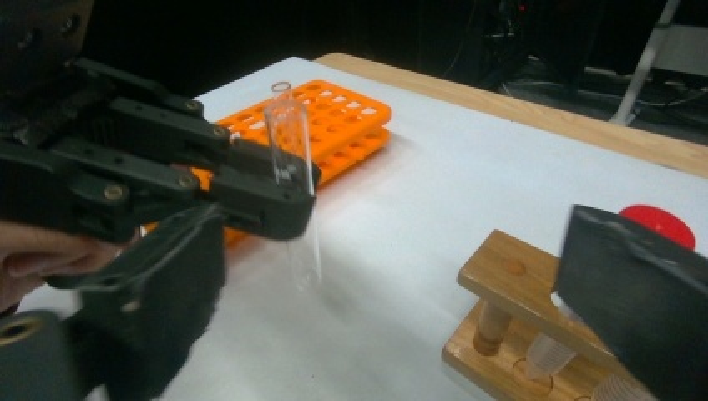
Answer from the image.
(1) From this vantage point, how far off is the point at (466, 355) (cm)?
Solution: About 20.2 cm from the camera.
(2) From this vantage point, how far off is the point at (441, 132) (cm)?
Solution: About 40.6 cm from the camera.
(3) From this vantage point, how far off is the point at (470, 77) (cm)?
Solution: About 156.7 cm from the camera.
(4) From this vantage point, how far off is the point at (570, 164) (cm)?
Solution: About 34.5 cm from the camera.
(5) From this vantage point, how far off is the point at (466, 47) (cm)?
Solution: About 147.1 cm from the camera.
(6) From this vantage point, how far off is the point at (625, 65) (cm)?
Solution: About 173.1 cm from the camera.
